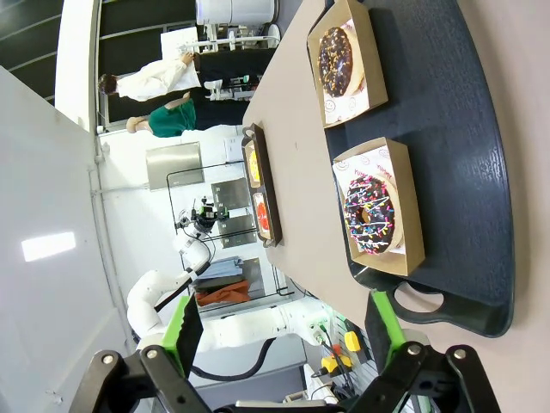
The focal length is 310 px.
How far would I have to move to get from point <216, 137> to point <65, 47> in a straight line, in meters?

Best guess: 2.798 metres.

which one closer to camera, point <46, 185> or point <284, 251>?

point <284, 251>

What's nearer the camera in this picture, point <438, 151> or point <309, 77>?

Point <438, 151> sits closer.

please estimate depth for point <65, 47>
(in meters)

It's about 3.343 metres away.

